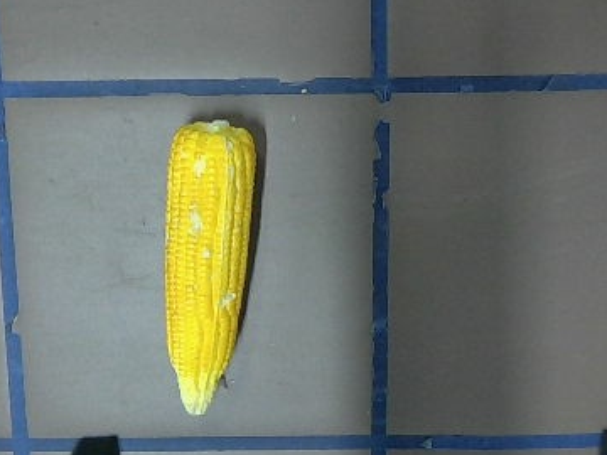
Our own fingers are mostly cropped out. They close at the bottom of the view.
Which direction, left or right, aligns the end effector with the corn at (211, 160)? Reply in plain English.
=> The corn at (211, 160) lies to the gripper's left.
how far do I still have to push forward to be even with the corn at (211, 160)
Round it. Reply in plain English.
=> Looking down the gripper's axis, the fingertips are behind the corn at (211, 160) by 0.30 metres.
